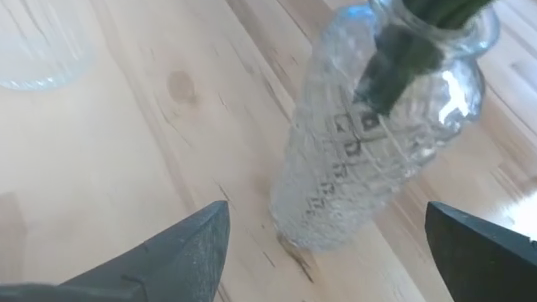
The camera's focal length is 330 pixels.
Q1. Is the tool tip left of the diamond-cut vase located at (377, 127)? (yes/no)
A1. yes

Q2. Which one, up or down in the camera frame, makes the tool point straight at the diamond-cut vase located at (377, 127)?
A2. up

